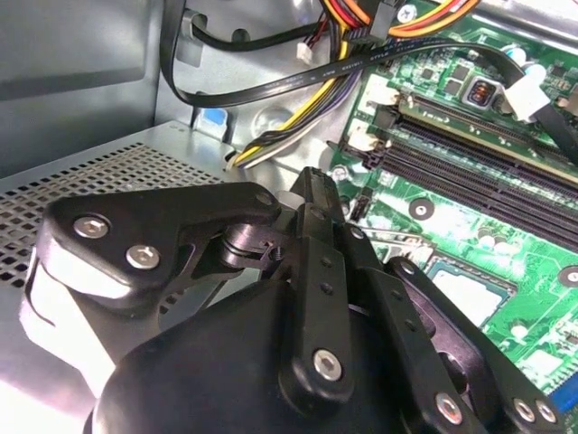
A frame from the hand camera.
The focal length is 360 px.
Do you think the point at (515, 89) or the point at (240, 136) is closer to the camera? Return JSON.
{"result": "point at (515, 89)"}
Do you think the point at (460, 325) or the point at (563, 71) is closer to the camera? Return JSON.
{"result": "point at (460, 325)"}
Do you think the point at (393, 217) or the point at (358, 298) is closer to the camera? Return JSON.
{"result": "point at (358, 298)"}
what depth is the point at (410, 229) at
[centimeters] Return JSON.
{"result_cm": 18.0}
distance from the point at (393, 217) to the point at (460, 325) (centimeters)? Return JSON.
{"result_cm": 8.5}
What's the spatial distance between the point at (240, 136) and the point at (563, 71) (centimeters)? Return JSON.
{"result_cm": 14.6}
